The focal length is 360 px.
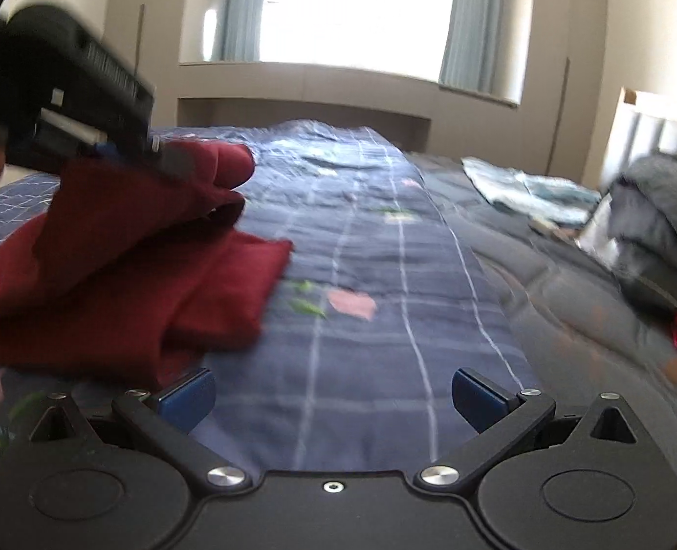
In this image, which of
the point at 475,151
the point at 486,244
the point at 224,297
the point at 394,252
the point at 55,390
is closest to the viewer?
the point at 55,390

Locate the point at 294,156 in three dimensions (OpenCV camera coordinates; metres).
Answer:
(-0.099, -0.272, 0.805)

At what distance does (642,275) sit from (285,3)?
2.46 meters

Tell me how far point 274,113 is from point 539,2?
5.389 ft

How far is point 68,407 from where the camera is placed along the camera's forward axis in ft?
0.22

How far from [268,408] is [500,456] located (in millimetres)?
141

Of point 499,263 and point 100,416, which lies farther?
point 499,263

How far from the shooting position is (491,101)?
1.64 m

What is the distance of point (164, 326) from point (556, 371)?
1.027 ft

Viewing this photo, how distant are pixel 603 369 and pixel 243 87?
6.229ft

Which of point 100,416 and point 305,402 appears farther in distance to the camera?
point 305,402

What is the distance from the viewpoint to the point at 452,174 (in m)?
1.07

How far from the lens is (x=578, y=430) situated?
0.06m

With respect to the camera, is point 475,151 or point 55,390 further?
point 475,151

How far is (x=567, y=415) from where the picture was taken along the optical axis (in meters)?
0.08

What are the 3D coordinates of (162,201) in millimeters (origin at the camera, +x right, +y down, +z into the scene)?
(-106, -44, 198)

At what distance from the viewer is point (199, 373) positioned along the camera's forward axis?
0.12m

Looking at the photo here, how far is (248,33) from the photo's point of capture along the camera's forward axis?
184.9cm

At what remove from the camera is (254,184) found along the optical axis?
1.895ft

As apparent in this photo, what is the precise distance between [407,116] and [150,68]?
143.8 cm

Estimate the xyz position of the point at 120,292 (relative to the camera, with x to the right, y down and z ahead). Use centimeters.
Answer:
(-13.7, 1.0, 20.0)

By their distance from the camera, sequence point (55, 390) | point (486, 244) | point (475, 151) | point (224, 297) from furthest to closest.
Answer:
point (475, 151) > point (486, 244) > point (224, 297) > point (55, 390)

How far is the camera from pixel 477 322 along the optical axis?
29.1 cm
